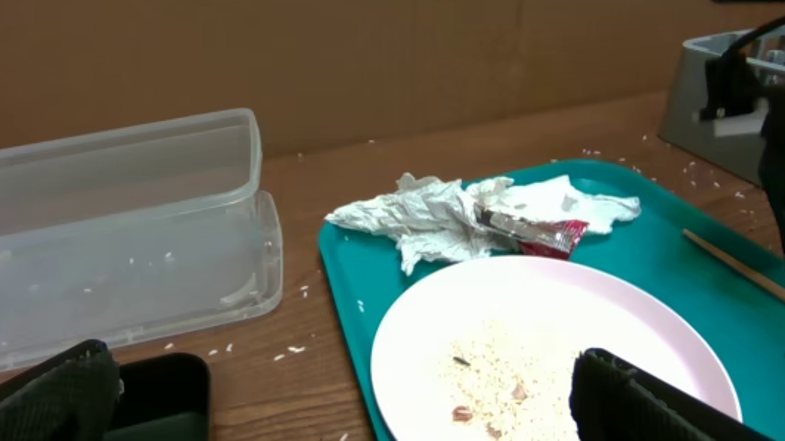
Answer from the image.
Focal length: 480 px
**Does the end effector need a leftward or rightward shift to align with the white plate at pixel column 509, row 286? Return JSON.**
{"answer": "right"}

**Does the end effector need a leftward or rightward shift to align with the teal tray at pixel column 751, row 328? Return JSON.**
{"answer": "right"}

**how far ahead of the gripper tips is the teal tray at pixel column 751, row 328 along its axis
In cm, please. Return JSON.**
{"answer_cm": 16.0}

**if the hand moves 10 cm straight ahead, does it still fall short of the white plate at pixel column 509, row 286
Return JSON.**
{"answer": true}

